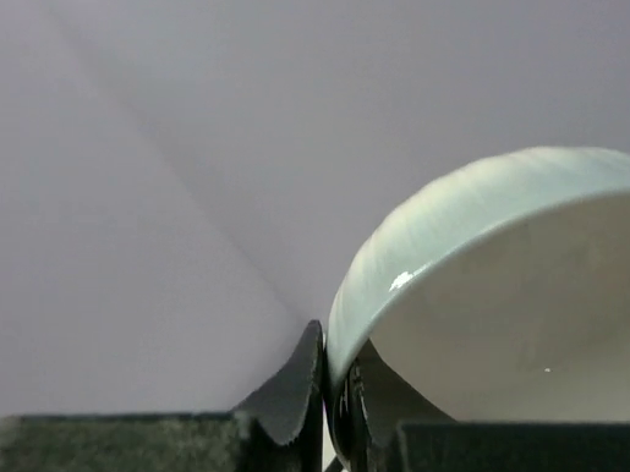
Operator: Which is nearer to the camera, would you say: the point at x=472, y=230 or the point at x=303, y=317?
a) the point at x=472, y=230 b) the point at x=303, y=317
Robot: a
Operator: Camera distance of the pale white ceramic bowl at x=529, y=291?
a) 0.293m b) 0.085m c) 0.544m d) 0.158m
Robot: d
Operator: What's the camera-distance offset of the point at x=520, y=65 beyond the point at x=466, y=228?
a) 0.295m b) 0.601m
Robot: a
Operator: Depth of the point at x=37, y=219 minus depth of the point at x=240, y=5?
a) 0.050m b) 0.161m c) 0.289m d) 0.090m
Robot: c
Operator: Quick one: depth of the point at x=108, y=122?
a) 0.421m b) 0.911m
Robot: b
